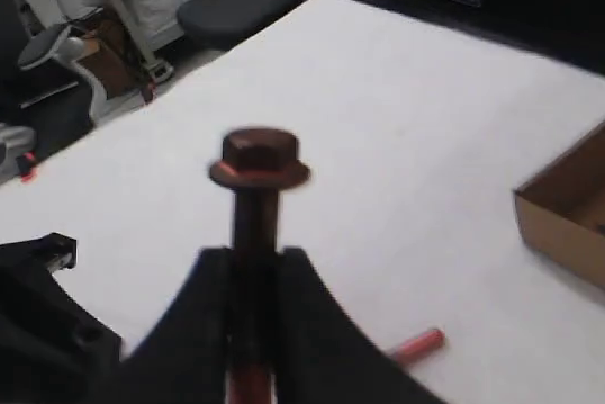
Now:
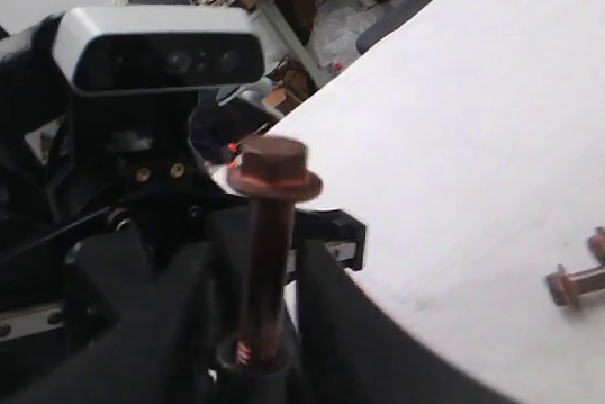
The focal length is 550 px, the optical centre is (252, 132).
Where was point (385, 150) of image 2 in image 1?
[178, 217]
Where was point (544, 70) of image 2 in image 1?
[317, 169]
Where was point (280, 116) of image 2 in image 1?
[88, 80]
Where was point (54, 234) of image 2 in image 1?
moved
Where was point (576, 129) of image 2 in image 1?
[329, 246]
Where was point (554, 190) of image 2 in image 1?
hidden
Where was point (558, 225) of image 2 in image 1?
hidden
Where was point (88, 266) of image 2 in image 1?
moved
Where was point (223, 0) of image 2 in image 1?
out of view
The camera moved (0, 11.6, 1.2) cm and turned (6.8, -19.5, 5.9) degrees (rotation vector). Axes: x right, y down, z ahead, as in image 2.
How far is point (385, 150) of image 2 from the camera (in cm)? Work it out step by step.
In image 1: (178, 217)
Lens distortion: small
With the camera's turn undone = (178, 217) rotated by (-6.8, 19.5, -5.9) degrees = (381, 285)
Parallax in y = 285 - 150 = 135 px
Pixels from centre = 285 - 132 = 153 px
Depth = (focal length × move down - pixels from centre × move ahead) / parallax = (550 × 11.6 - 153 × 1.2) / 135 = (6380 - 183.6) / 135 = 6196.4 / 135 = 45.9 cm
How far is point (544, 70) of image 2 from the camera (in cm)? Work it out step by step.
In image 1: (317, 169)
Lens distortion: small
With the camera's turn undone = (317, 169) rotated by (-6.8, 19.5, -5.9) degrees = (534, 225)
Parallax in y = 225 - 70 = 155 px
Pixels from centre = 225 - 132 = 93 px
Depth = (focal length × move down - pixels from centre × move ahead) / parallax = (550 × 11.6 - 93 × 1.2) / 155 = (6380 - 111.6) / 155 = 6268.4 / 155 = 40.4 cm
